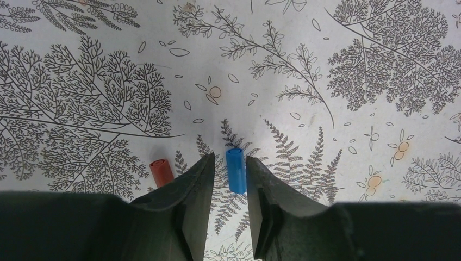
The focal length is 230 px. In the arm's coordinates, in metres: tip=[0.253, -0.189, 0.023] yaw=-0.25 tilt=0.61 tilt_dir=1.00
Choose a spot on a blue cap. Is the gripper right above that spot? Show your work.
Blue cap: at (236, 170)
Going straight down, the gripper lands at: (225, 156)
Offset right in the picture ≈ 0.008 m
Offset up in the picture ≈ -0.010 m
Picture right, in the arm's axes = (cos(yaw), sin(yaw)) = (cos(-0.25), sin(-0.25)) = (0.969, -0.247)
Picture up, in the arm's axes = (-sin(yaw), cos(yaw)) = (0.247, 0.969)
Move = offset right × picture right + offset up × picture up = 0.008 × (0.969, -0.247) + (-0.010) × (0.247, 0.969) = (0.005, -0.012) m
Goal = tip + move = (0.253, -0.189) + (0.005, -0.012) = (0.258, -0.201) m
Length of the move = √(0.005² + (-0.012)²) = 0.013 m
Lined up (within 0.02 m)? 0.013 < 0.02, so yes
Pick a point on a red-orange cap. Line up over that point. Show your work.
Red-orange cap: at (161, 171)
Going straight down, the gripper lands at: (225, 156)
Offset right in the picture ≈ -0.042 m
Offset up in the picture ≈ -0.007 m
Picture right, in the arm's axes = (cos(yaw), sin(yaw)) = (cos(-0.25), sin(-0.25)) = (0.969, -0.247)
Picture up, in the arm's axes = (-sin(yaw), cos(yaw)) = (0.247, 0.969)
Move = offset right × picture right + offset up × picture up = -0.042 × (0.969, -0.247) + (-0.007) × (0.247, 0.969) = (-0.042, 0.004) m
Goal = tip + move = (0.253, -0.189) + (-0.042, 0.004) = (0.211, -0.185) m
Length of the move = √((-0.042)² + 0.004²) = 0.042 m
Already lined up (within 0.02 m)? 0.042 ≥ 0.02, so no
